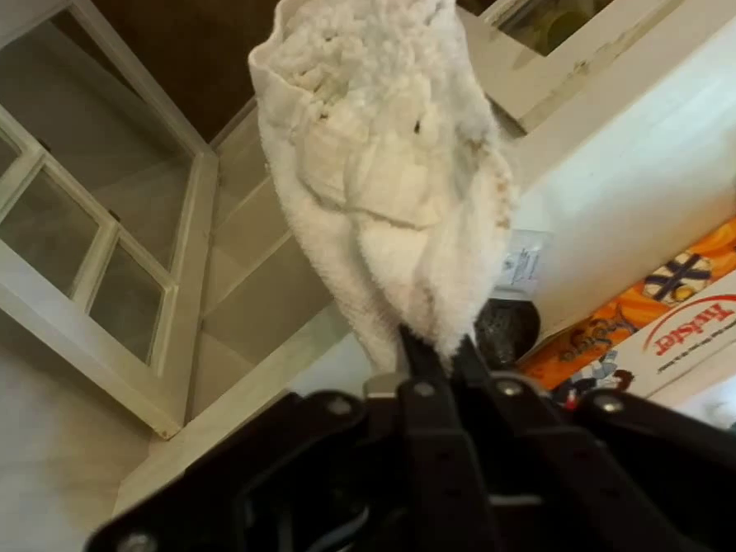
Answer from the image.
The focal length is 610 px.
When the spot at [44, 58] and the spot at [84, 239] are compared by camera distance, the farther is the spot at [44, 58].
The estimated depth of the spot at [703, 51] from the camera is 0.427 m.
From the lens, the spot at [25, 467] is about 0.587 m away.
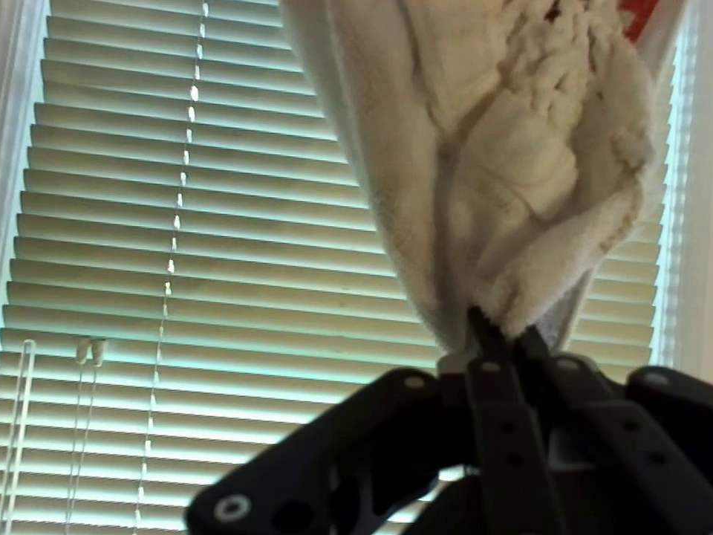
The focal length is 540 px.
When the spot at [179, 70] and the spot at [546, 500] are compared by camera distance, the farther is the spot at [179, 70].
The estimated depth of the spot at [526, 250] from the camera is 0.141 m.
From the lens, the spot at [32, 159] is about 0.497 m away.
